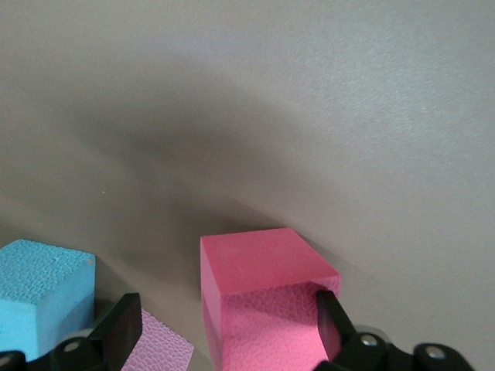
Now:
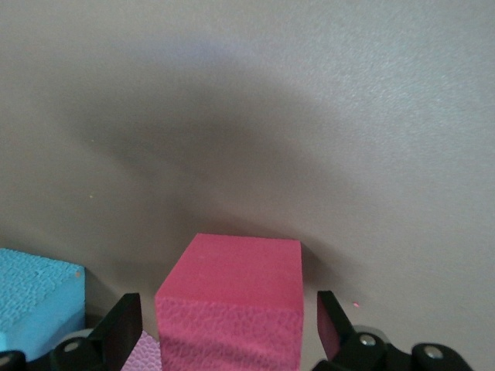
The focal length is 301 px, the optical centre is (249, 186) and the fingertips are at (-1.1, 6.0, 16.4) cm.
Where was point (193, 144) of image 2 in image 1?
[193, 146]
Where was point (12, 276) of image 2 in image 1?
[33, 261]
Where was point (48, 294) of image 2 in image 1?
[66, 276]
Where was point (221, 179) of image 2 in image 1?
[217, 176]
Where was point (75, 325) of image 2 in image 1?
[87, 307]
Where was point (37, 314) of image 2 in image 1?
[59, 292]
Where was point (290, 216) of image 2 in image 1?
[276, 208]
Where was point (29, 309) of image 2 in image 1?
[52, 287]
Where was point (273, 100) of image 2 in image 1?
[260, 109]
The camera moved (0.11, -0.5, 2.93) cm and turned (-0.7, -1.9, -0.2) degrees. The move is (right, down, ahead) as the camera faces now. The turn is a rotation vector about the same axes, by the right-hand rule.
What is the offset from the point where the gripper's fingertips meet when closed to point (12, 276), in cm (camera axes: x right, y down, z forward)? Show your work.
Same point in image 1: (33, 261)
Lens distortion: small
With the camera's turn undone = (33, 261) rotated by (0.7, 1.9, 0.2) degrees = (48, 255)
Parallax in x = 48 - 12 = 36 px
Pixels from centre = 48 - 249 = -201 px
Depth = (focal length * move right - pixels from centre * move ahead) / parallax = (301 * 0.11 - (-201) * 2.93) / 36 = (33.11 - (-588.93)) / 36 = 622.04 / 36 = 17.3 cm
Right of the camera ≈ -13.8 cm
Down from the camera ≈ 5.2 cm
Offset = (right, down, depth) - fingertips = (-13.8, 5.2, 17.3) - (-1.1, 6.0, 16.4) = (-12.7, -0.8, 0.9) cm
If I closed now, would that point be between the fingertips? no
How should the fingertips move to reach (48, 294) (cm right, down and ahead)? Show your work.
Same point in image 1: (66, 276)
Lens distortion: small
With the camera's turn undone = (66, 276) rotated by (0.7, 1.9, 0.2) degrees = (80, 270)
Parallax in x = 80 - 48 = 32 px
Pixels from centre = 80 - 249 = -169 px
Depth = (focal length * move right - pixels from centre * move ahead) / parallax = (301 * 0.11 - (-169) * 2.93) / 32 = (33.11 - (-495.17)) / 32 = 528.28 / 32 = 16.5 cm
Right of the camera ≈ -11.2 cm
Down from the camera ≈ 6.0 cm
Offset = (right, down, depth) - fingertips = (-11.2, 6.0, 16.5) - (-1.1, 6.0, 16.4) = (-10.1, 0.0, 0.1) cm
If I closed now, would that point be between the fingertips? no
